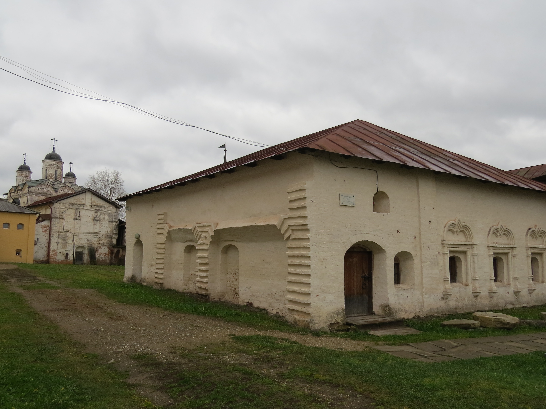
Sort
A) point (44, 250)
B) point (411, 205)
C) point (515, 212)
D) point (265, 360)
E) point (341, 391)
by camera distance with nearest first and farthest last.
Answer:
point (341, 391) < point (265, 360) < point (411, 205) < point (515, 212) < point (44, 250)

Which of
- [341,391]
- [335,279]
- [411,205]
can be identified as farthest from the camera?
[411,205]

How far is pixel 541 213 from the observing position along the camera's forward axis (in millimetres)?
14965

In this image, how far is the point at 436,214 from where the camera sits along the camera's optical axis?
38.5ft

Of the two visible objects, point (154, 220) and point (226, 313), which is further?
point (154, 220)

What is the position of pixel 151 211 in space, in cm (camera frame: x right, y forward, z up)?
(-546, 1818, -30)

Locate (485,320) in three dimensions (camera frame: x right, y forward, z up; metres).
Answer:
(5.33, 10.25, -2.92)

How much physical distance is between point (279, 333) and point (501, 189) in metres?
9.64

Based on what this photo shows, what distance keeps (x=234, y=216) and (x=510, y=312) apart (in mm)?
9024

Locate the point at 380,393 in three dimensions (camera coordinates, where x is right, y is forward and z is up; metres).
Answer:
(1.32, 5.01, -2.33)

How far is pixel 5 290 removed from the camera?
47.2 ft

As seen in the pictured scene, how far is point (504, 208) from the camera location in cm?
1380

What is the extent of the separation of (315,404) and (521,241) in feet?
41.0

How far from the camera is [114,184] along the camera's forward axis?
44.8m

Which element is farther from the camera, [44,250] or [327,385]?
[44,250]

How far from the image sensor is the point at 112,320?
982 cm

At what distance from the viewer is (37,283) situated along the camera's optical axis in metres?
17.0

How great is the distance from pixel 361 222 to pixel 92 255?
30.1 m

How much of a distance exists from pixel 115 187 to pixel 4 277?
26834mm

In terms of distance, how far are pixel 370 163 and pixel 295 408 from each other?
724 centimetres

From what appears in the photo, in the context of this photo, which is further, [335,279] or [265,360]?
[335,279]

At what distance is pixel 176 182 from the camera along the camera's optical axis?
15.2m

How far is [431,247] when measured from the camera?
11390 mm
